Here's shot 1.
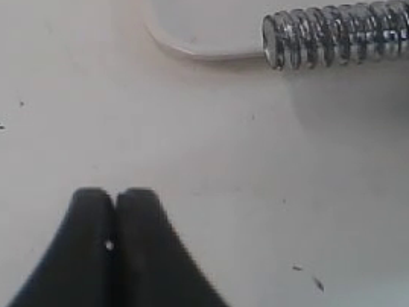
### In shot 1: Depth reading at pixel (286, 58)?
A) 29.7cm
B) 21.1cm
A

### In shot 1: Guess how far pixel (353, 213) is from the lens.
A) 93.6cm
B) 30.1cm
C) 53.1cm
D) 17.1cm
B

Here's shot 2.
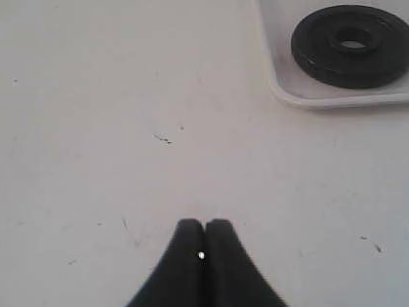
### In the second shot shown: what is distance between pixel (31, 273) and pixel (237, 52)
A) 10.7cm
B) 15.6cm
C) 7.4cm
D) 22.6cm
D

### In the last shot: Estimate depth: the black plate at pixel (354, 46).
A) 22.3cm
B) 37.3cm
B

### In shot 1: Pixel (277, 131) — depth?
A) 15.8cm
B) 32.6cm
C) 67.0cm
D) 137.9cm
B

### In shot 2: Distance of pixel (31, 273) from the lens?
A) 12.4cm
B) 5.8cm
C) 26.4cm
C

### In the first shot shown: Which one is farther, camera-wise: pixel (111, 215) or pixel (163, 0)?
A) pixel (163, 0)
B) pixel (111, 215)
A

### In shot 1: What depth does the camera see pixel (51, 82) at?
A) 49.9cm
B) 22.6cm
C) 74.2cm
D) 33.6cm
D

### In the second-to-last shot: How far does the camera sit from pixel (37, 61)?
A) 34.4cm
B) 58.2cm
A

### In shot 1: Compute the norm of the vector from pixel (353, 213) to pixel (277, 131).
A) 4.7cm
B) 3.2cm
A

